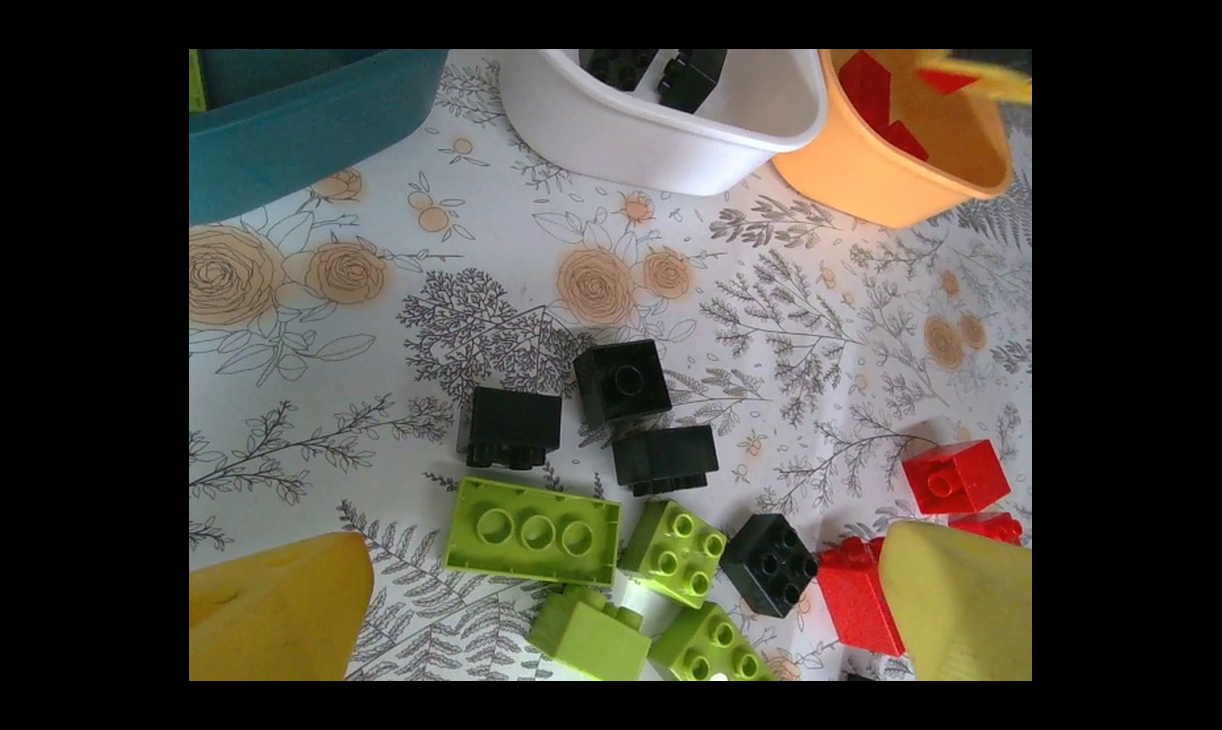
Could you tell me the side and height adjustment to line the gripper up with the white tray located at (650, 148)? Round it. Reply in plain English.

The gripper is lined up with the white tray located at (650, 148) once it moves 1 cm right and 6 cm up.

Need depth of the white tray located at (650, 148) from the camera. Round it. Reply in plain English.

The white tray located at (650, 148) is at a depth of 23 cm.

